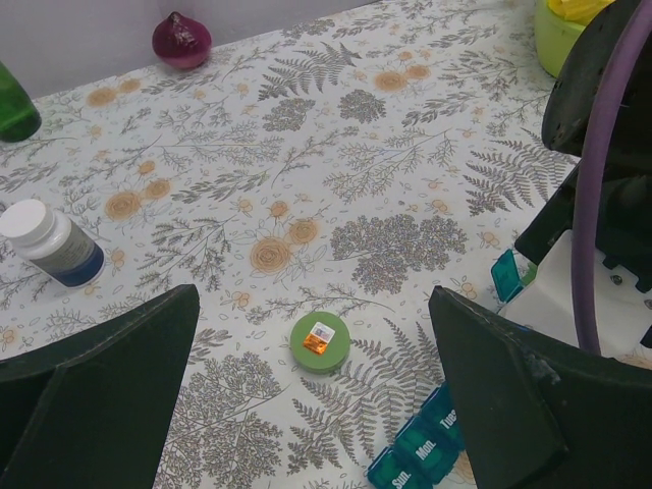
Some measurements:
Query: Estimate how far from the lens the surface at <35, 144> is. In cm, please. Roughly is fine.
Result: That's 50 centimeters.
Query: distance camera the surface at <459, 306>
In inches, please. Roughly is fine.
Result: That's 5 inches.
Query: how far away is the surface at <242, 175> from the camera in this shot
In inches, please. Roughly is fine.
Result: About 18 inches from the camera.
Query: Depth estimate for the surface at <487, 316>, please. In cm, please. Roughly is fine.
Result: The depth is 11 centimeters.
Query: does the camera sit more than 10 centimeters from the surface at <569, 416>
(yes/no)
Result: No
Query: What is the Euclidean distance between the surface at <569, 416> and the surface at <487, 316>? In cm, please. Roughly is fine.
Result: My estimate is 4 centimeters.
